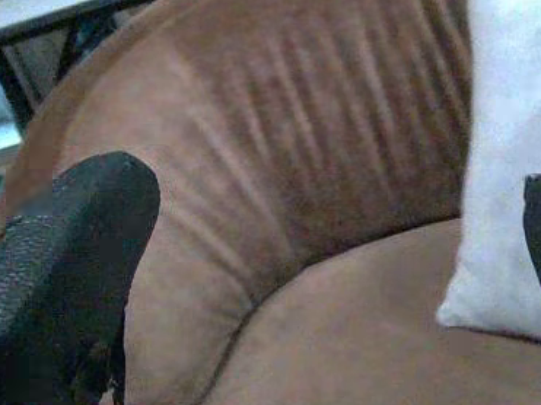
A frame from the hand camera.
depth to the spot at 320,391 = 59.3 centimeters.
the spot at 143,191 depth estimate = 9.8 centimeters.
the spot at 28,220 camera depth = 7.4 centimeters.
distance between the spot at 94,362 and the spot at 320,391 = 54.3 centimeters.
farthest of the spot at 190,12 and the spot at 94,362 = The spot at 190,12.
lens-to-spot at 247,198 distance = 70.0 centimeters.
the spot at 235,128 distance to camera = 68.8 centimeters.
